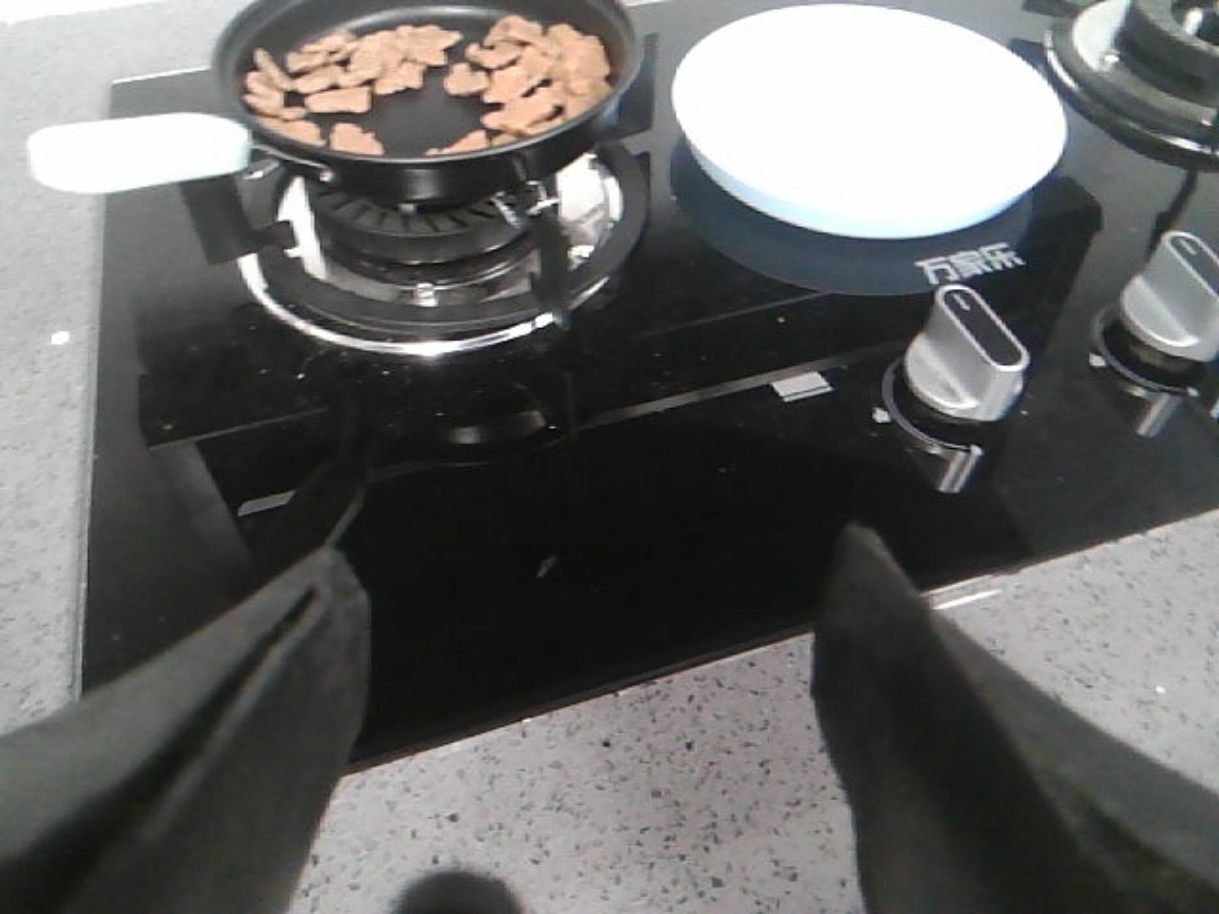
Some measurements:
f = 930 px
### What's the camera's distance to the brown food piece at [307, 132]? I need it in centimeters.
Looks like 36.0 cm.

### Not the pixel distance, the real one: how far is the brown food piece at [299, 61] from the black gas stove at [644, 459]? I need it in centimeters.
Looks like 22.3 cm.

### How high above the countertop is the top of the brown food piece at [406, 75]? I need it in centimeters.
It reaches 7.0 cm.

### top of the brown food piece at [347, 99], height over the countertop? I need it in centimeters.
It reaches 7.0 cm.

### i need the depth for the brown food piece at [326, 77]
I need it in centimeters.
That's 38.8 cm.

